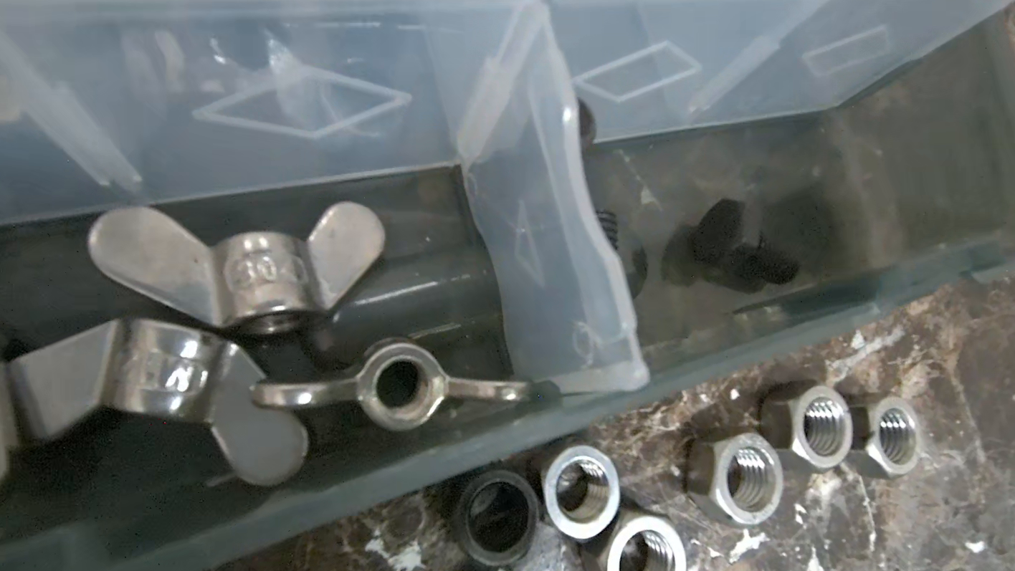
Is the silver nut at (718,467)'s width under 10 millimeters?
no
